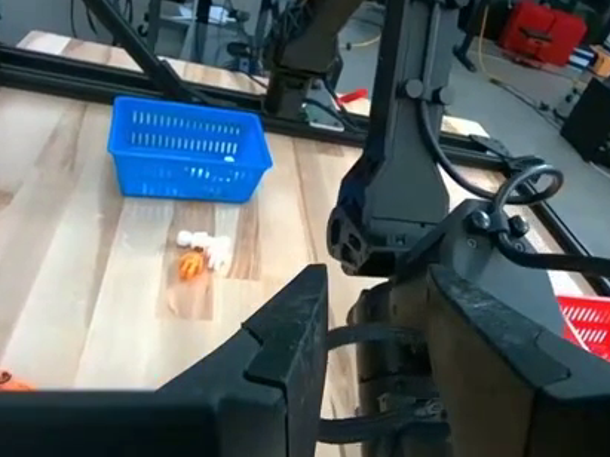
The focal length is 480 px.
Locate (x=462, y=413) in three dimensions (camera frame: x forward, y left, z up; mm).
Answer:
(84, -28, -32)

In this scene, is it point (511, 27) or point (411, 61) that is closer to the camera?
point (411, 61)

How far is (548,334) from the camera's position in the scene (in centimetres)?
7.2

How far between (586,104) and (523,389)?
397.9cm

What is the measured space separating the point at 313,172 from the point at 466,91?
3.54m

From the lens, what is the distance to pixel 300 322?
0.254 ft

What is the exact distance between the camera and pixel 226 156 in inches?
22.89

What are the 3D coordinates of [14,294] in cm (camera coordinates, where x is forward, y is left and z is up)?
(37.0, 21.1, -4.8)

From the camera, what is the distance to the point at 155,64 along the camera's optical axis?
23.08 inches

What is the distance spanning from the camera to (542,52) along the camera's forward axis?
4.37 meters

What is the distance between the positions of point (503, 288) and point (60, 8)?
2.88 metres

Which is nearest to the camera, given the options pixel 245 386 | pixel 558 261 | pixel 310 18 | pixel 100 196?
pixel 245 386

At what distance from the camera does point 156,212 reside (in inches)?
18.84

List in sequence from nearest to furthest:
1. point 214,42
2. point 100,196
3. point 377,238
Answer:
point 377,238, point 100,196, point 214,42

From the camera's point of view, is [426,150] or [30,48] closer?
[426,150]

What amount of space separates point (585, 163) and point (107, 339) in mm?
3549

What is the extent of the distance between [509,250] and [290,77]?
1.543 feet

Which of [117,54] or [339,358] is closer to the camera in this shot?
[339,358]

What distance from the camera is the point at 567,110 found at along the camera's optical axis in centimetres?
371.3

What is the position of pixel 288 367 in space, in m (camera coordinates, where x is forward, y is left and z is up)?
(0.064, 0.002, -0.018)

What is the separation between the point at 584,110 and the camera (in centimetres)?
337.3

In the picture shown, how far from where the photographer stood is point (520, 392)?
0.206 feet

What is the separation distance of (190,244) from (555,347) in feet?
1.33
